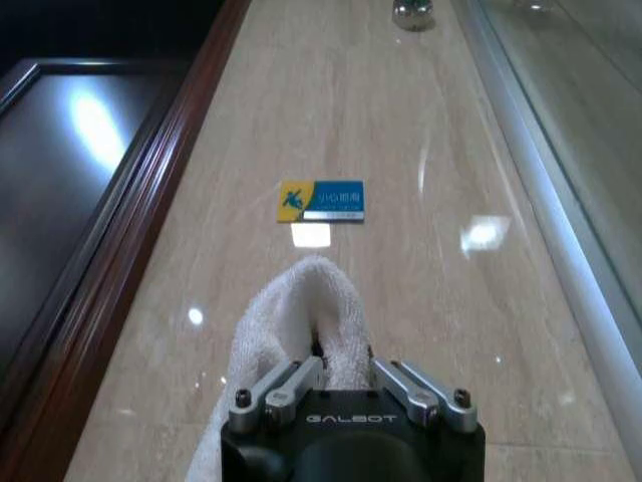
The camera depth at the spot at pixel [445, 152] is forty-nine centimetres.
From the spot at pixel [178, 422] to the spot at pixel [219, 102] it is forty-five centimetres.
Between the spot at pixel [509, 74] and the spot at pixel [489, 166], the distance is sixteen centimetres.
Comparing the spot at pixel [178, 422] with the spot at pixel [219, 102], the nearer to the camera is the spot at pixel [178, 422].
The spot at pixel [509, 74] has a depth from the camera of fifty-four centimetres.
Between the spot at pixel [215, 49] and the spot at pixel [348, 238], the lens is nearest to the spot at pixel [348, 238].
In this image, the depth of the spot at pixel [489, 166] is roughly forty-six centimetres.
